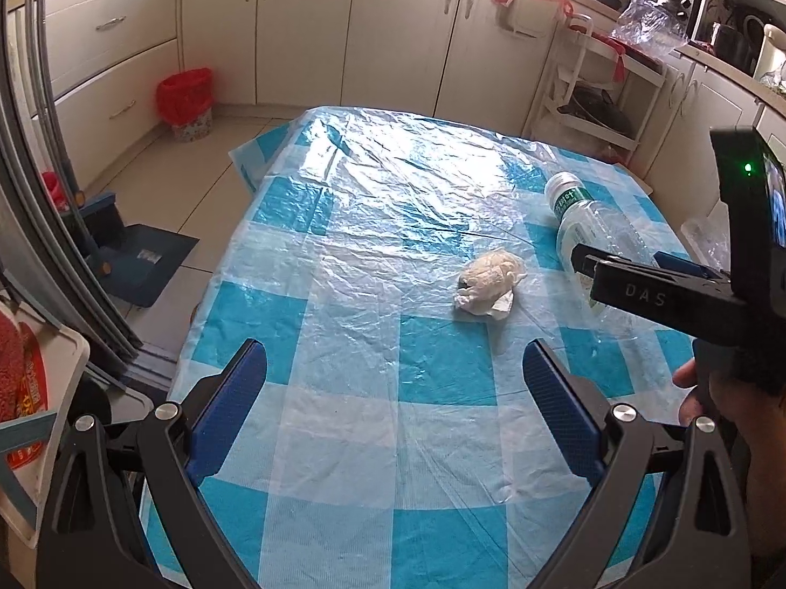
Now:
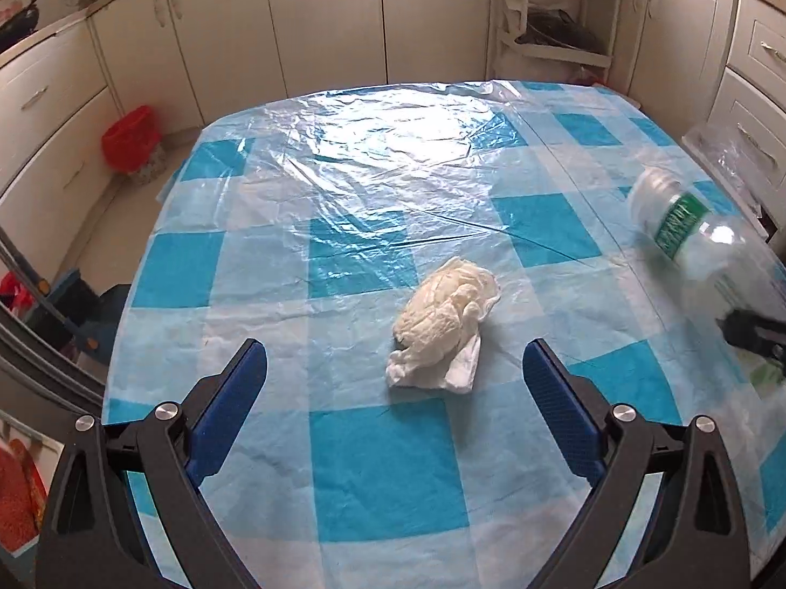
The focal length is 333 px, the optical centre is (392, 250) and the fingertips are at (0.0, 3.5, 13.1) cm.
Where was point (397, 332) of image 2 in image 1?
[464, 278]
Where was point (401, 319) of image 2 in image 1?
[467, 271]
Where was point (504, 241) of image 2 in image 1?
[530, 249]
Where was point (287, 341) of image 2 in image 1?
[387, 270]
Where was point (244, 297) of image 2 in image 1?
[354, 237]
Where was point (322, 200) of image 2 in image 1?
[411, 191]
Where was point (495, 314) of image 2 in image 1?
[520, 287]
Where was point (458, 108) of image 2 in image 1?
[509, 156]
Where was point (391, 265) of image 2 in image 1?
[458, 243]
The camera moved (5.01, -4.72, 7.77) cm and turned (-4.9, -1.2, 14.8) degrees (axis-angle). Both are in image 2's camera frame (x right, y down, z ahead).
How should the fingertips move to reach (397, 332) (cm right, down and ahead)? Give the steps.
Same point in image 1: (464, 278)
Lens distortion: small
Without the rotation = (464, 278) rotated by (4.9, 1.2, -14.8) degrees = (472, 230)
Parallax in y = 230 - 332 = -102 px
Pixels from centre = 230 - 250 = -20 px
Depth = (focal length * move down - pixels from centre * move ahead) / parallax = (333 * (-4.72) - (-20) * 7.77) / (-102) = (-1571.76 - (-155.4)) / (-102) = -1416.36 / (-102) = 13.9 cm
Right of the camera = (x - centre x) * depth / focal length = (397 - 392) * 13.9 / 333 = 0.2 cm
Down from the camera = (y - centre y) * depth / focal length = (332 - 250) * 13.9 / 333 = 3.4 cm
Offset = (right, down, depth) - fingertips = (0.2, 3.4, 13.9) - (0.0, 3.5, 13.1) = (0.2, -0.1, 0.8) cm
Would closing now pinch that exact spot? maybe
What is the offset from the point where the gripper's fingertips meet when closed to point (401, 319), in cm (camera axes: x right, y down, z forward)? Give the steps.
Same point in image 1: (467, 271)
Lens distortion: small
Without the rotation = (467, 271) rotated by (4.9, 1.2, -14.8) degrees = (474, 222)
Parallax in y = 222 - 319 = -97 px
Pixels from centre = 222 - 250 = -28 px
Depth = (focal length * move down - pixels from centre * move ahead) / parallax = (333 * (-4.72) - (-28) * 7.77) / (-97) = (-1571.76 - (-217.56)) / (-97) = -1354.2 / (-97) = 14.0 cm
Right of the camera = (x - centre x) * depth / focal length = (401 - 392) * 14.0 / 333 = 0.4 cm
Down from the camera = (y - centre y) * depth / focal length = (319 - 250) * 14.0 / 333 = 2.9 cm
Offset = (right, down, depth) - fingertips = (0.4, 2.9, 14.0) - (0.0, 3.5, 13.1) = (0.4, -0.6, 0.9) cm
Would closing now pinch that exact spot? maybe
